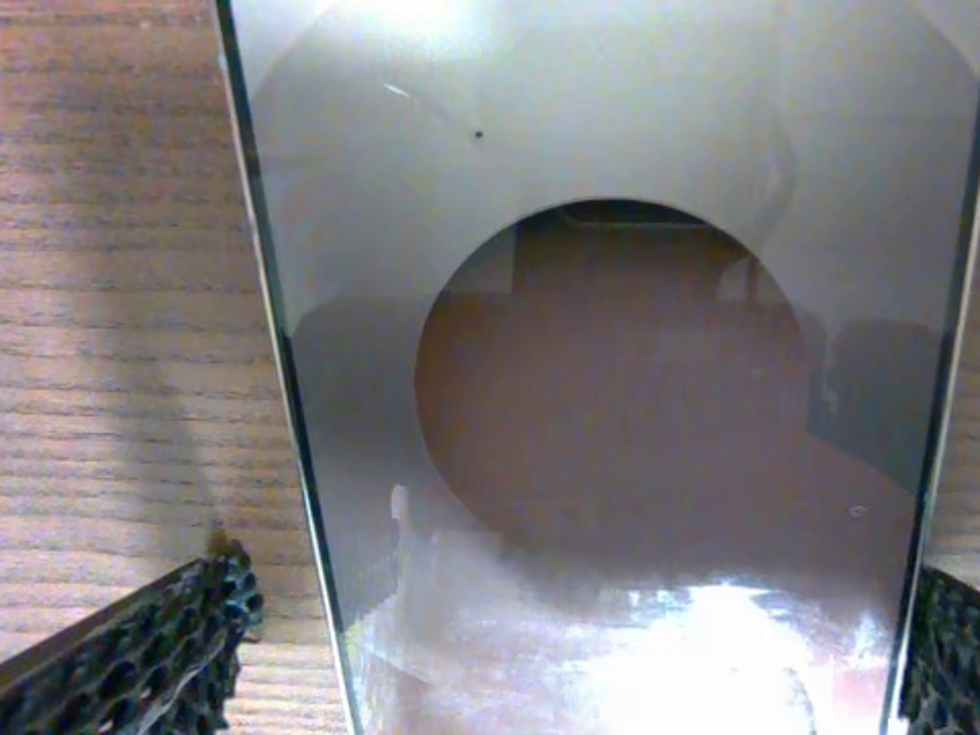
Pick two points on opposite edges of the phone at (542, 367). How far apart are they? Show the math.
Physical size ≈ 7.9 cm
Opposite edges: (280, 367), (952, 367)
Size in pixels = 952 − 280 = 672 px
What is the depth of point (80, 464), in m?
0.09
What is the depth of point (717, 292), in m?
0.07
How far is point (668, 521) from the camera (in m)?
0.08
